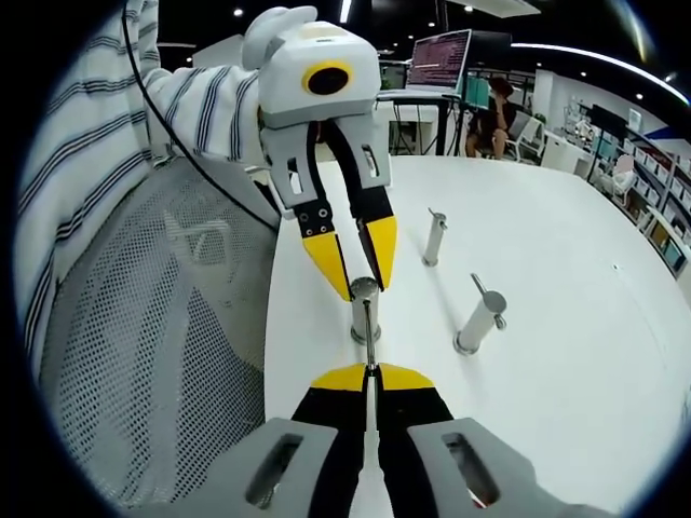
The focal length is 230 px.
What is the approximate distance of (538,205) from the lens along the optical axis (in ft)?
1.213

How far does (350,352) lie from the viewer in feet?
0.604

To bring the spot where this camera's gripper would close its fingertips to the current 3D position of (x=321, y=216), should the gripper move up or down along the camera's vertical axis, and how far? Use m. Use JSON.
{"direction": "up", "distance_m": 0.091}

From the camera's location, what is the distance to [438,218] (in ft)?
0.696

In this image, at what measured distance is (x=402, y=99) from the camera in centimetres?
47.0

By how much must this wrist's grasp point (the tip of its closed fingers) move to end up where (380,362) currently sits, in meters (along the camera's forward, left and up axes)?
(0.051, -0.013, -0.019)

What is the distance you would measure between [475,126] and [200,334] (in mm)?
2393

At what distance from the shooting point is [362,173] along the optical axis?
144 millimetres

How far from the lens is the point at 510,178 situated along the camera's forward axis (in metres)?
0.463

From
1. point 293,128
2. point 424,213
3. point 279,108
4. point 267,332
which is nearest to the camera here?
point 279,108

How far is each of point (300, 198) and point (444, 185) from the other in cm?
35.9

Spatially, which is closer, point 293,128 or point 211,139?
point 293,128

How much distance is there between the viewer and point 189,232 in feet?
0.610

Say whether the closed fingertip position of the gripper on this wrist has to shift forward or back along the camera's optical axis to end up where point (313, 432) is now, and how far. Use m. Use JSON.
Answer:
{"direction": "back", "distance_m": 0.074}

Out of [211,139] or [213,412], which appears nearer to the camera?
[213,412]

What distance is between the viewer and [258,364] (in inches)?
8.17

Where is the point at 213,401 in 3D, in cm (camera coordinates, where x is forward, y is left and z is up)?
(13.6, 12.3, -11.5)

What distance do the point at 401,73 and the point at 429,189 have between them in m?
5.351

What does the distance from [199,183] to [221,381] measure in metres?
0.213

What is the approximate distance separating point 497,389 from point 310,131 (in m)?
0.249

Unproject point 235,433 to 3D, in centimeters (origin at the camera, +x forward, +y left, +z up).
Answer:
(13.5, 10.8, -14.6)

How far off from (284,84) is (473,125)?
230.7 cm

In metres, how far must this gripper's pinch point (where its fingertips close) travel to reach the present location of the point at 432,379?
0.072

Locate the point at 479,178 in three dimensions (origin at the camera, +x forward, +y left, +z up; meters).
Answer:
(0.444, -0.272, 0.196)

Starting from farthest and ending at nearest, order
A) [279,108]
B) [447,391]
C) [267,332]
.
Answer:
[267,332]
[447,391]
[279,108]

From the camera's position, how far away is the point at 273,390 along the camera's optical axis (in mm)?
157

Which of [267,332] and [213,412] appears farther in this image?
[267,332]
